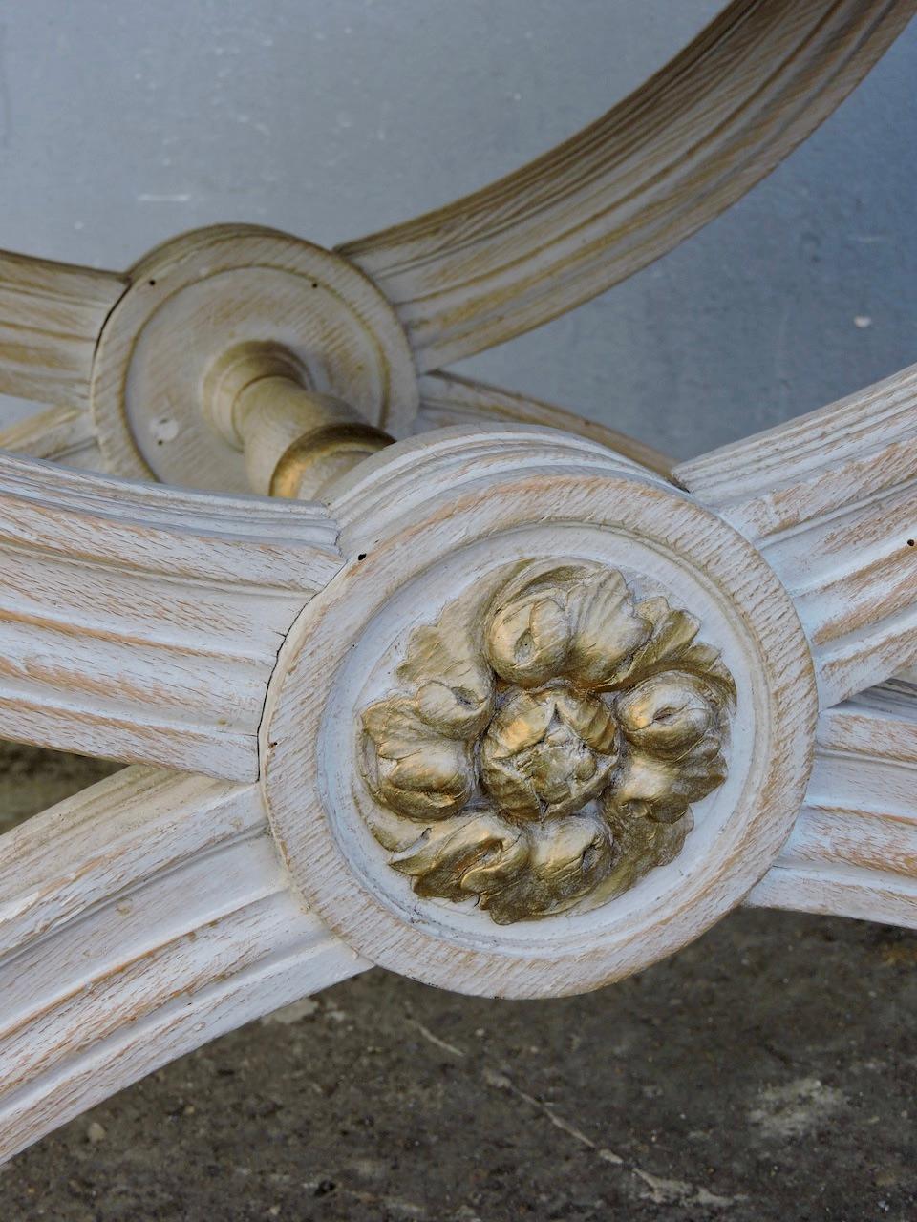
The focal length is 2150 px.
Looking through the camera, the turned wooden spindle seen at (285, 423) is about 65 cm away.
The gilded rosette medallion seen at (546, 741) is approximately 7 cm in width.
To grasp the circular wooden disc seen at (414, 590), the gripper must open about 11 cm.
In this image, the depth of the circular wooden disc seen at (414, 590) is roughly 40 cm.
